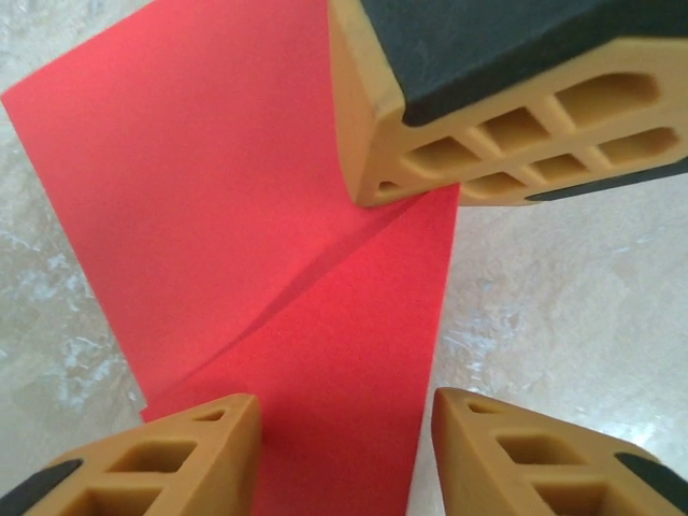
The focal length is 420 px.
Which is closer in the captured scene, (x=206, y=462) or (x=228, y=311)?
(x=206, y=462)

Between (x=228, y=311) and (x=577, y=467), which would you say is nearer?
(x=577, y=467)

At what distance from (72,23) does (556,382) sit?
0.233 metres

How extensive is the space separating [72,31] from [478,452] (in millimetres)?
213

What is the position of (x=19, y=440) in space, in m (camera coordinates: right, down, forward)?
(-0.101, 0.058, 0.130)

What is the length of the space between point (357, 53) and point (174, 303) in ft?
0.338

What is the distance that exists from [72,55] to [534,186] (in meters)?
0.185

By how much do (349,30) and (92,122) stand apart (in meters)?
0.136

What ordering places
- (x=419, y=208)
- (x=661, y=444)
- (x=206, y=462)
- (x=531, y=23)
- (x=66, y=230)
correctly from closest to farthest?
1. (x=531, y=23)
2. (x=206, y=462)
3. (x=419, y=208)
4. (x=661, y=444)
5. (x=66, y=230)

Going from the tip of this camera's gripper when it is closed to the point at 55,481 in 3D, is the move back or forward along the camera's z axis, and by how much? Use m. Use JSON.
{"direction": "back", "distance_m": 0.034}

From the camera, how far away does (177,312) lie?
0.134 metres

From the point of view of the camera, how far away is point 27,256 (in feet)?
0.483

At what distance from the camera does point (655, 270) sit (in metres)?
0.142

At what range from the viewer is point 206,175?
14.2 cm

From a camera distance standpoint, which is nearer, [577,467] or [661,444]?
[577,467]

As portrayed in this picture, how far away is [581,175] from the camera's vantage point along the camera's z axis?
0.071m

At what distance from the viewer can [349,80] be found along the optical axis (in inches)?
2.61

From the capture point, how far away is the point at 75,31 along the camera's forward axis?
0.174 metres

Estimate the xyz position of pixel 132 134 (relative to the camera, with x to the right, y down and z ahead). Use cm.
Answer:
(-7.6, -4.4, 15.3)

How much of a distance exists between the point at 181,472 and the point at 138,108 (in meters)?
0.139

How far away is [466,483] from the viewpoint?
7.1cm

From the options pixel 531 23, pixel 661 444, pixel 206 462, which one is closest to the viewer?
pixel 531 23

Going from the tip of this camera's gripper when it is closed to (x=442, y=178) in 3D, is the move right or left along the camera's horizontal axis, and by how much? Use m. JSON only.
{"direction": "right", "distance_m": 0.017}

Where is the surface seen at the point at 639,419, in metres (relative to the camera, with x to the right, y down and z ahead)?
(0.093, 0.051, 0.129)

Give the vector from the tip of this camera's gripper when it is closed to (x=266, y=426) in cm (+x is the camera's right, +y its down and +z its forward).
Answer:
(-1.9, 0.8, 1.0)

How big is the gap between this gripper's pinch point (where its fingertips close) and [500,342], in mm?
67

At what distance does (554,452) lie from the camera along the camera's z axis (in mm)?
70
